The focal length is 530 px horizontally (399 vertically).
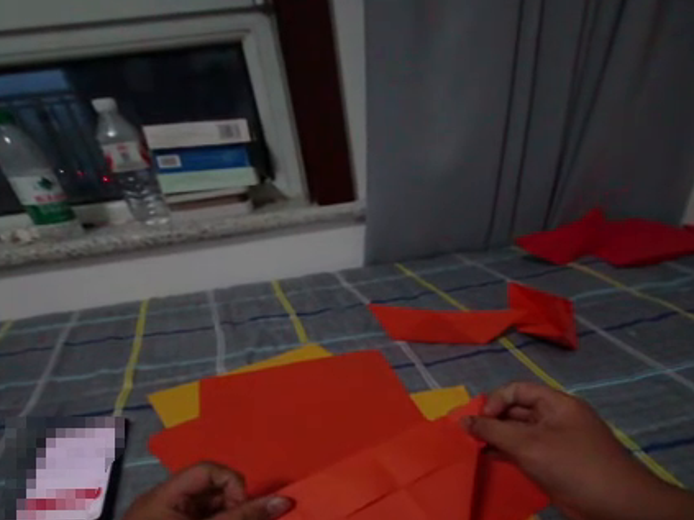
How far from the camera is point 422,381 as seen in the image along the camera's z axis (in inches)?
20.55

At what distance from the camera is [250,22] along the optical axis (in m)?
0.878

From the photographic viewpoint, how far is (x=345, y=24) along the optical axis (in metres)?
0.791

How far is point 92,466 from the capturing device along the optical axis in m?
0.421

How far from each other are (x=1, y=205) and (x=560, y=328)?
3.088 ft

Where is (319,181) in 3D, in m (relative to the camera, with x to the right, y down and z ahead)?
(-0.043, -0.157, 0.879)

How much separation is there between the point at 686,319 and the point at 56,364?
30.22 inches

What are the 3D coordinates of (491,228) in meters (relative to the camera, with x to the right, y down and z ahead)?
(0.246, -0.066, 0.941)

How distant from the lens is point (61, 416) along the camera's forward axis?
1.676 feet

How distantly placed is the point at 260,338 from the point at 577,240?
56.4 centimetres

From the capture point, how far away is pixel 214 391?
1.777 ft

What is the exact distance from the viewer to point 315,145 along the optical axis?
85.9 cm

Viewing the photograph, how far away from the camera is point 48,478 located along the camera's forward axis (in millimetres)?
406

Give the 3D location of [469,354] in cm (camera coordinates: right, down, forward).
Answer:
(13.7, 14.0, 57.6)

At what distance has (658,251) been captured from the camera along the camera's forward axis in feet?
2.700
